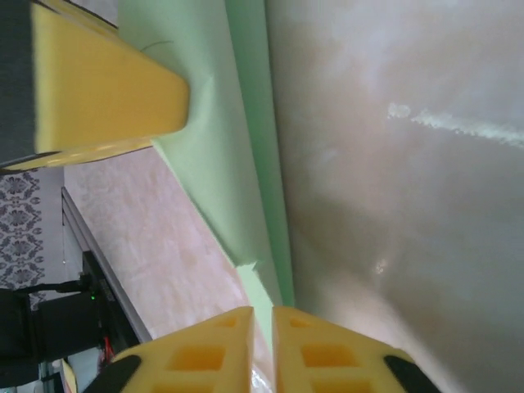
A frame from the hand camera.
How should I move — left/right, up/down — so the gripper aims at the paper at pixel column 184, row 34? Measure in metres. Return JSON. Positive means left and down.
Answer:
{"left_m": 0.022, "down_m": -0.075}
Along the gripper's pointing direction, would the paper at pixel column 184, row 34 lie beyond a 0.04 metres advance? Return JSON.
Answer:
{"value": false}
